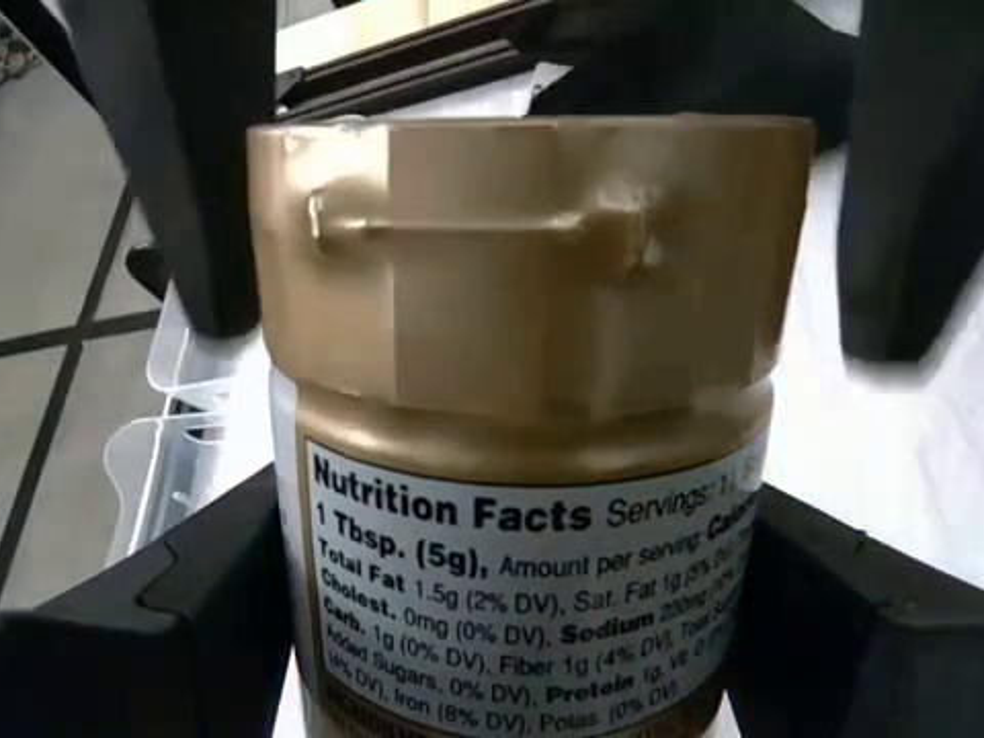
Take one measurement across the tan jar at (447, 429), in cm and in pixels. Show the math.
Real span ≈ 5.2 cm
Endpoints: (275, 432), (767, 424)
Apparent span = √((767 - 275)² + (432 - 424)²) = 492 px
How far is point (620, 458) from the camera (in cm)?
6.0
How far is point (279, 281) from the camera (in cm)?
6.6
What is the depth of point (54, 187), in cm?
241.9
